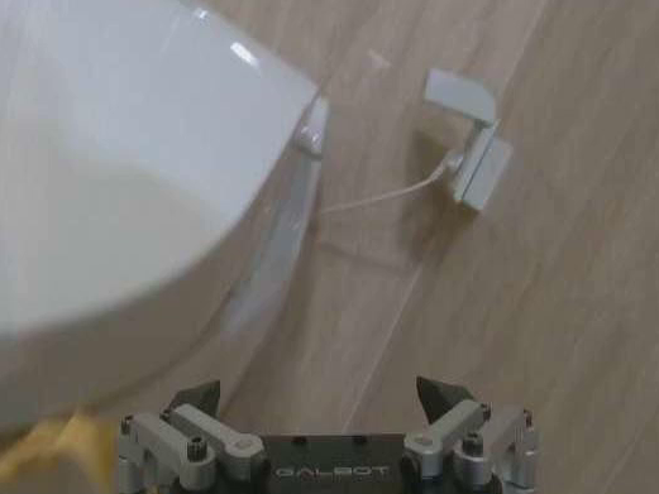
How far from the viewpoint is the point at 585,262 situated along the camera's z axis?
1.516 ft

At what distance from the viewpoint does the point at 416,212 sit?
30.27 inches

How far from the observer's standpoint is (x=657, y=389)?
32.6 centimetres

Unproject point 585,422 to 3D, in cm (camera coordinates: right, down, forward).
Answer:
(23.1, 12.0, 37.6)

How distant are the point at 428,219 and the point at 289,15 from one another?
38.1cm

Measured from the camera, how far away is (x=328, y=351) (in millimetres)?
787

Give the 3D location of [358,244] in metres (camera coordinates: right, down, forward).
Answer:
(0.052, -0.003, 0.771)

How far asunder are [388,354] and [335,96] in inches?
14.91

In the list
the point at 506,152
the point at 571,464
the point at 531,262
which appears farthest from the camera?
the point at 506,152

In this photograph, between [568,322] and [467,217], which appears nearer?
[568,322]

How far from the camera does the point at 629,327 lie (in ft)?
1.228

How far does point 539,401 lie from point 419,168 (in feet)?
1.337

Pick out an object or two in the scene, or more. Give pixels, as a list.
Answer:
- yellow strap (48, 456)

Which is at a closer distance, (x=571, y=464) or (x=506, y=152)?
(x=571, y=464)

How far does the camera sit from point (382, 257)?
0.769 m

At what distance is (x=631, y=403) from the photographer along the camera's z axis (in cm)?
34.2

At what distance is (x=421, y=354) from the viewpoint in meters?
0.765

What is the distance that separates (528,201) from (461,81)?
17.4 cm
